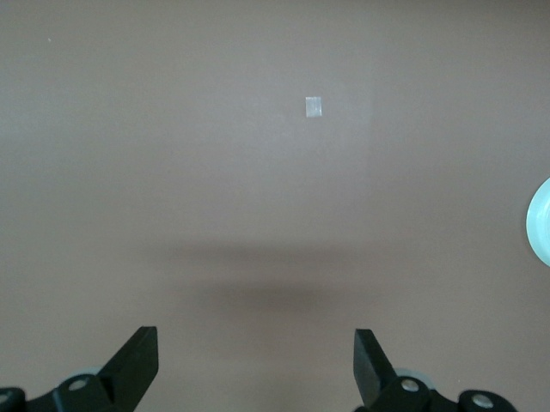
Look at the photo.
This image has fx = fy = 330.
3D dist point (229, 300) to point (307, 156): 27 centimetres
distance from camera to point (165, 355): 57 centimetres
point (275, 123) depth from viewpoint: 53 centimetres
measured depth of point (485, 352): 56 centimetres
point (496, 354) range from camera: 56 centimetres
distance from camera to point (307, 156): 53 centimetres
